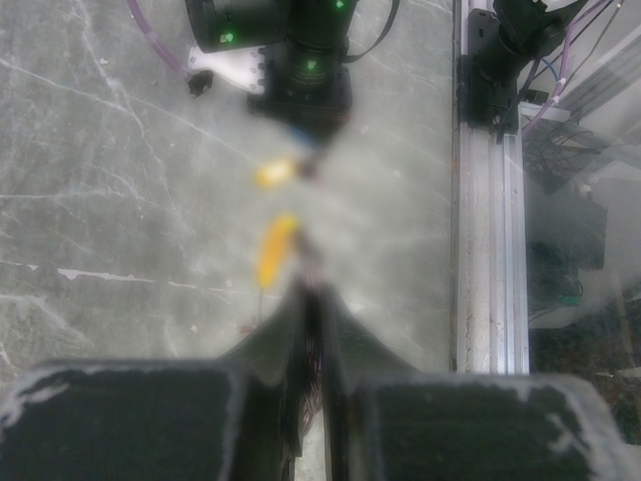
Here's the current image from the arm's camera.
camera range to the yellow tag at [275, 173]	18in
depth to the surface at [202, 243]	17in
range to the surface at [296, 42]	12in
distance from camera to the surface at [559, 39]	17in
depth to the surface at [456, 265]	19in
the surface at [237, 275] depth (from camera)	17in
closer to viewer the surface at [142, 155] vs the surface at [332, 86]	the surface at [332, 86]
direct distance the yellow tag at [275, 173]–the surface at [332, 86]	5in
